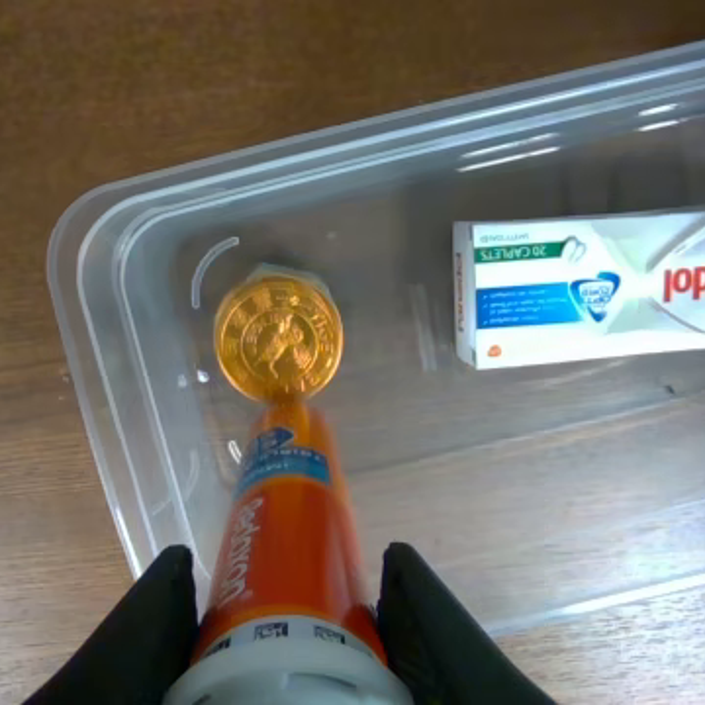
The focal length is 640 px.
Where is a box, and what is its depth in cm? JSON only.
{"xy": [678, 281], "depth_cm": 22.5}
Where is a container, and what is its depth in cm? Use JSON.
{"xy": [600, 482], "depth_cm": 27.0}
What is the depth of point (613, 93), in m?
0.24
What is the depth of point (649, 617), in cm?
28.1
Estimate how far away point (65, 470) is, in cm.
25.9
